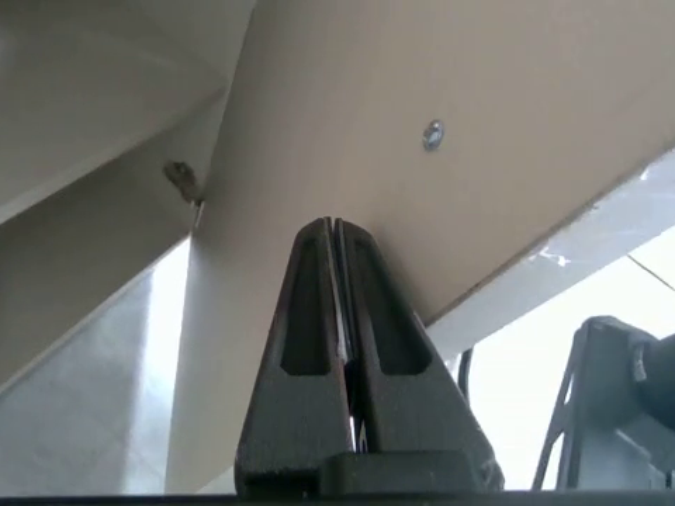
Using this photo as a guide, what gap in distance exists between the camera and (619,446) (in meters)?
0.361

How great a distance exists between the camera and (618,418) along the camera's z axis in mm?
373

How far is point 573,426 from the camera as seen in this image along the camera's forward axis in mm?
364

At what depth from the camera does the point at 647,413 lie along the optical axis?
0.381 metres

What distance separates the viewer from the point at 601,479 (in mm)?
343

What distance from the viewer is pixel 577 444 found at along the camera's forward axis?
0.354 m

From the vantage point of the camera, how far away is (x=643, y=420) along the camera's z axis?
0.377m

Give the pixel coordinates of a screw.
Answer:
(432, 137)
